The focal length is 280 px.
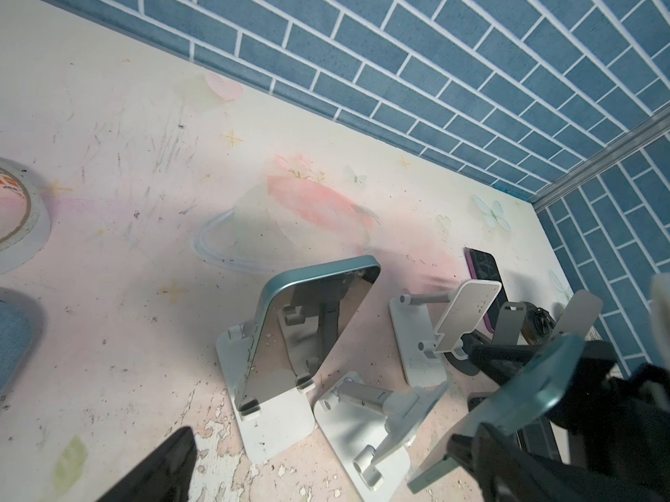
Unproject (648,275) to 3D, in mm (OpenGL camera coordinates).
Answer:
(682, -51, -615)

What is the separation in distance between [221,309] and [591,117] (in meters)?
0.81

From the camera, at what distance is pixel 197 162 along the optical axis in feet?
1.15

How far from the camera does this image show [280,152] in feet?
1.39

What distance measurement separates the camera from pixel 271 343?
15.4 centimetres

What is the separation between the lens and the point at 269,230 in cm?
35.1

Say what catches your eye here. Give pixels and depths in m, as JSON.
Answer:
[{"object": "white phone stand", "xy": [277, 422], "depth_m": 0.245}]

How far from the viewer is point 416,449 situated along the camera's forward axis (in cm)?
30.2

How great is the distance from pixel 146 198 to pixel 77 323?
131 millimetres

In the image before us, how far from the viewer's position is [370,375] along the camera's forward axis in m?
0.32

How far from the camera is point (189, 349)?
0.25 m

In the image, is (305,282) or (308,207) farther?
(308,207)

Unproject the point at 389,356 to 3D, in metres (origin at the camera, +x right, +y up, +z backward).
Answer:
(0.068, -0.125, -0.344)

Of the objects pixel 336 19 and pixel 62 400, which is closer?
pixel 62 400

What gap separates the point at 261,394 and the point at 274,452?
68mm

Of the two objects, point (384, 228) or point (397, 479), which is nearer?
point (397, 479)

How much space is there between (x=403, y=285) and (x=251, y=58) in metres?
0.41

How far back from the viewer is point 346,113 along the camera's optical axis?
1.838 ft
